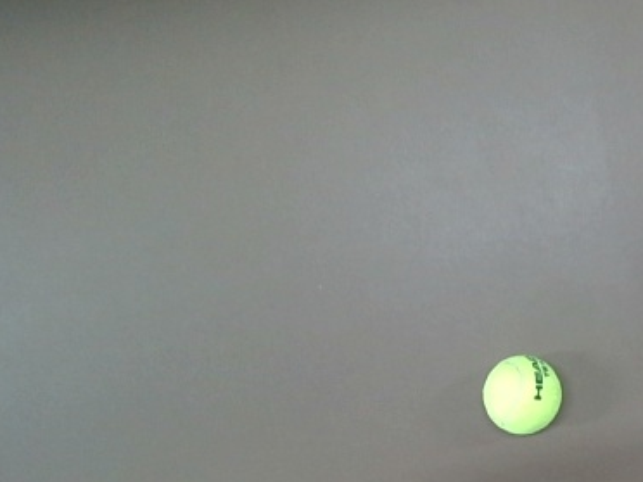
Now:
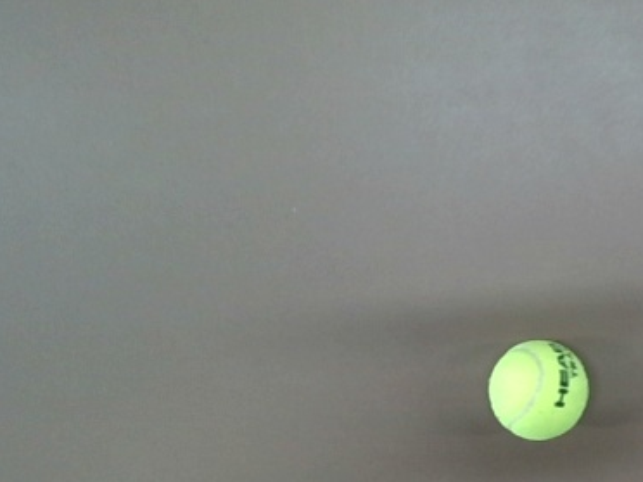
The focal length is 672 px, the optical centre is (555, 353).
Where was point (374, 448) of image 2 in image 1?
[399, 467]
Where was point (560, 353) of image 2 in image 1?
[534, 361]
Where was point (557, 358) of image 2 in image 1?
[531, 364]
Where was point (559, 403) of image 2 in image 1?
[537, 397]
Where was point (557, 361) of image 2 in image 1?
[532, 366]
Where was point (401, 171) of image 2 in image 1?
[397, 245]
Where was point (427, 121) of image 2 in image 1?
[413, 206]
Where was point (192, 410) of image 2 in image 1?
[252, 456]
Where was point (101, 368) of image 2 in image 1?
[178, 432]
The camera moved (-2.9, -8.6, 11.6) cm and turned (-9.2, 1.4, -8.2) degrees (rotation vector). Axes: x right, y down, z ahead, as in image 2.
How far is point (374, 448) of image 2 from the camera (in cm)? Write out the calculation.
In image 1: (399, 467)
Lens distortion: small
Corrected for the turn = (399, 467) rotated by (9.2, -1.4, 8.2) degrees = (377, 334)
Parallax in y = 334 - 448 = -114 px
Pixels from centre = 334 - 353 = -19 px
Depth = (focal length * move down - pixels from centre * move ahead) / parallax = (672 * (-8.6) - (-19) * 11.6) / (-114) = (-5779.2 - (-220.4)) / (-114) = -5558.8 / (-114) = 48.8 cm
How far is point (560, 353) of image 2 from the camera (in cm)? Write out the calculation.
In image 1: (534, 361)
Lens distortion: small
Corrected for the turn = (534, 361) rotated by (9.2, -1.4, 8.2) degrees = (524, 248)
Parallax in y = 248 - 353 = -105 px
Pixels from centre = 248 - 353 = -105 px
Depth = (focal length * move down - pixels from centre * move ahead) / parallax = (672 * (-8.6) - (-105) * 11.6) / (-105) = (-5779.2 - (-1218)) / (-105) = -4561.2 / (-105) = 43.4 cm
